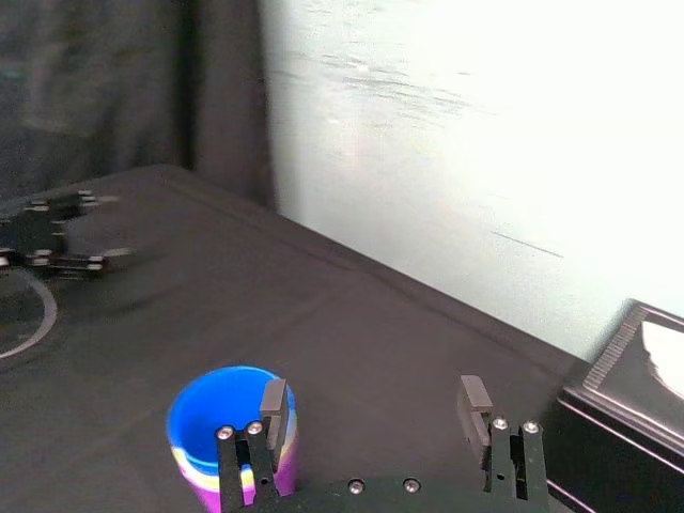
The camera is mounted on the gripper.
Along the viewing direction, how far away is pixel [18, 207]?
Roughly 69.4 centimetres.
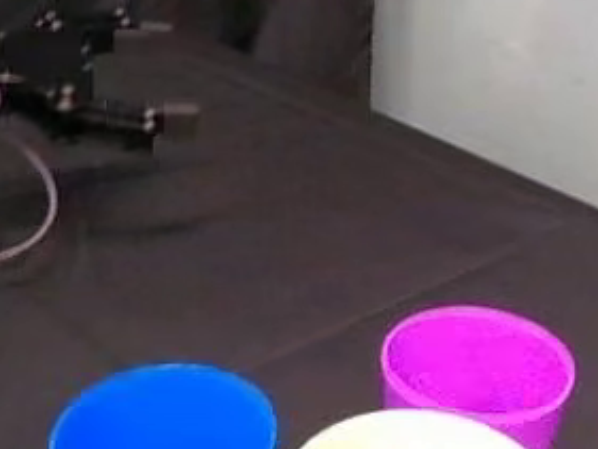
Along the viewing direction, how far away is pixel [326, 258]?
Roughly 50.3 centimetres.
